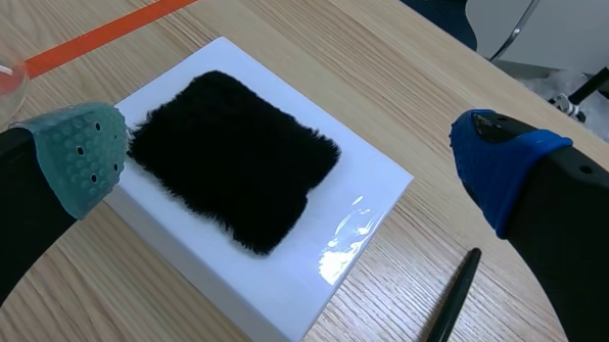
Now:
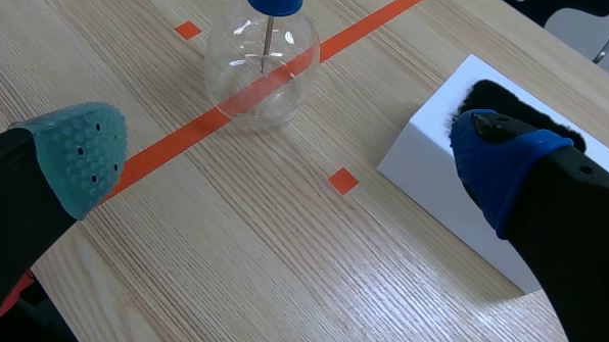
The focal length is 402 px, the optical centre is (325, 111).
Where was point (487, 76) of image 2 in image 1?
[227, 67]
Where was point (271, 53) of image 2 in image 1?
out of view
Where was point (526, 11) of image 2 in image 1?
out of view
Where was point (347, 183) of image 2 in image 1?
hidden
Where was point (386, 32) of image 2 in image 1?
[184, 16]
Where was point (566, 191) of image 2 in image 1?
on the gripper
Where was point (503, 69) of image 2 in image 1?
[334, 55]
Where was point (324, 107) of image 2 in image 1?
hidden
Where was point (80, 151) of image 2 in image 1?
on the gripper
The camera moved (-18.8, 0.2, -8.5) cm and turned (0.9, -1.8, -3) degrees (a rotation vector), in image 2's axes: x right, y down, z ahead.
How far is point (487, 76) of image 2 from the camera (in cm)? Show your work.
Match in image 1: (227, 67)
Lens distortion: small
With the camera's turn undone = (227, 67) rotated by (-0.9, 1.8, 3) degrees = (243, 69)
Disparity in x = 243 − 487 = -244 px
Pixels from centre = 243 − 325 = -82 px
Depth = (focal length × move right − pixels from centre × move ahead) ÷ disparity = (402 × (-18.8) − (-82) × (-8.5)) ÷ (-244) = (-7557.6 − 697) ÷ (-244) = -8254.6 ÷ (-244) = 33.8 cm
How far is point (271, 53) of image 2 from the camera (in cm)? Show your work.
Match in image 1: out of view, so can't triangulate
Estimated depth ≈ 29.2 cm
